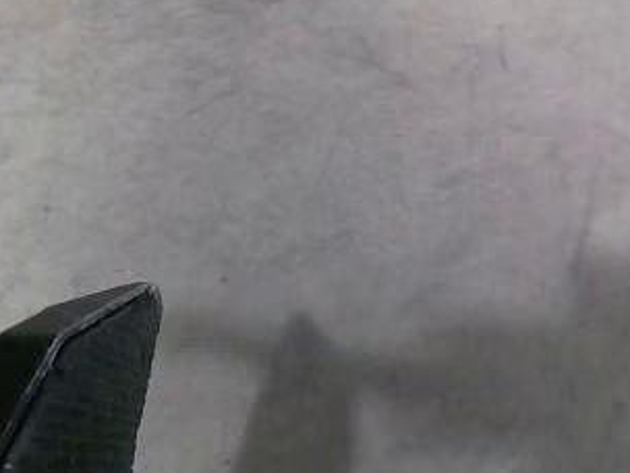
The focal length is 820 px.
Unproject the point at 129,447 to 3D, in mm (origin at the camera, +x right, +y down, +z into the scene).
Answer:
(-21, 24, 94)

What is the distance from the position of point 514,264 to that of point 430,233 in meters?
0.019

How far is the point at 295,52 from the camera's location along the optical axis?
0.212 meters

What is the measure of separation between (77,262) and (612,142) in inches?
4.75

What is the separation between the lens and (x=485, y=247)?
167 mm

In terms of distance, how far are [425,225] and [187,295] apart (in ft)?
0.168

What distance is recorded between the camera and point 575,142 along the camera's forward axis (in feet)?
0.602

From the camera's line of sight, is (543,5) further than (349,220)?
Yes

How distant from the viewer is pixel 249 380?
0.496ft

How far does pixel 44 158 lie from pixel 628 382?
140 mm

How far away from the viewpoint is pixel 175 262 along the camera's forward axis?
0.569 ft

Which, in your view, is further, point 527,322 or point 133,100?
point 133,100

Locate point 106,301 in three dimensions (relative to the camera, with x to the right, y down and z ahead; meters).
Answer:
(-0.023, 0.007, 0.092)

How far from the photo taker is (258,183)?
185 mm

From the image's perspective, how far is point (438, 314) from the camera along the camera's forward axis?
0.517 ft

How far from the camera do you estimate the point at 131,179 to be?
0.628 feet

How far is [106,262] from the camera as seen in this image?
6.93 inches

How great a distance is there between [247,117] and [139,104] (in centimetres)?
2.9

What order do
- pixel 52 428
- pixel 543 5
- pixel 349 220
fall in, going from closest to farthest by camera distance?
pixel 52 428, pixel 349 220, pixel 543 5

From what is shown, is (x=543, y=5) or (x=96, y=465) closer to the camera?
(x=96, y=465)

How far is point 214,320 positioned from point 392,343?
0.035 meters

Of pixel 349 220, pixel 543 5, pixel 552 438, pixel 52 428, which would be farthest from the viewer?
pixel 543 5

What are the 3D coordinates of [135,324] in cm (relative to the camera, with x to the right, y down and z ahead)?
(-2.1, 1.0, 9.8)
